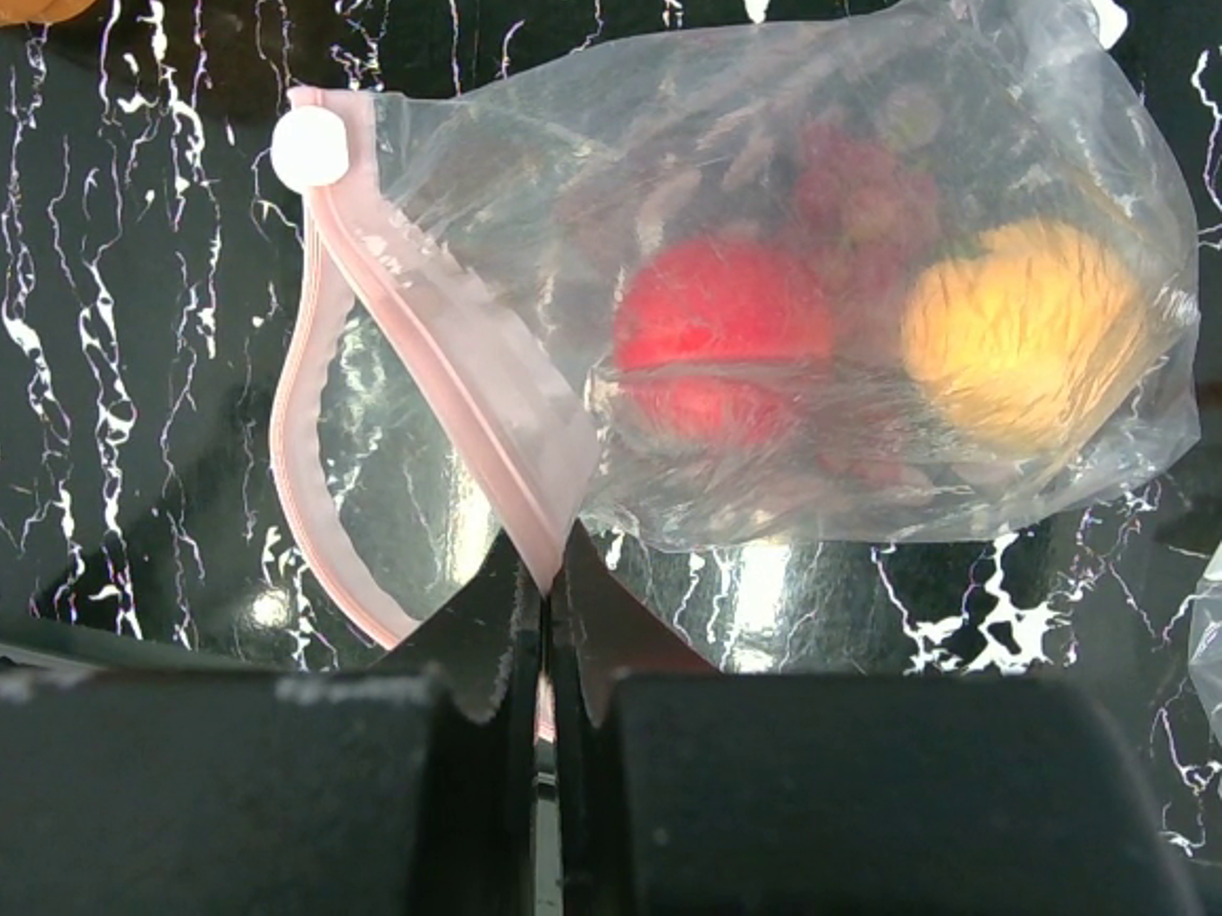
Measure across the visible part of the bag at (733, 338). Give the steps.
True span ~ 22.6 cm
Edge pixels: (674, 34), (771, 534)
Span in pixels = sqrt((771 - 674)**2 + (534 - 34)**2) = 509 px
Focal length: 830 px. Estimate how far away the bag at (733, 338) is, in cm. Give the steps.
Depth = focal length * true span / span in pixels = 830 * 22.6 / 509 = 36.9 cm
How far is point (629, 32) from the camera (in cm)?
36.3
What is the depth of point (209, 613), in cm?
47.5
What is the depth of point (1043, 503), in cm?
34.9
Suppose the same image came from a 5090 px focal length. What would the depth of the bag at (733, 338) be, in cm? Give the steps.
Depth = focal length * true span / span in pixels = 5090 * 22.6 / 509 = 226.0 cm
